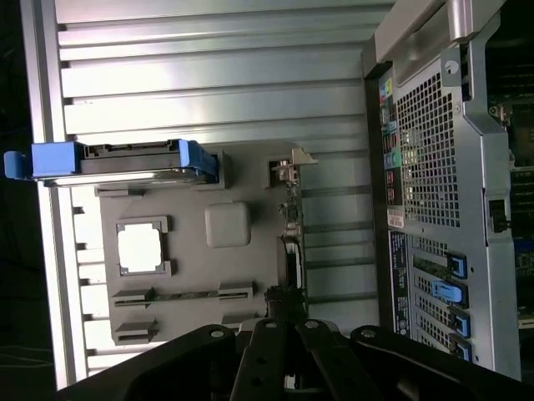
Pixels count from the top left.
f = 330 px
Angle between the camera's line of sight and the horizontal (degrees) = 89°
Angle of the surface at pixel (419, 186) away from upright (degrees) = 0°
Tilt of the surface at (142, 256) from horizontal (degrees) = 3°
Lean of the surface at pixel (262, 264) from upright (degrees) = 88°
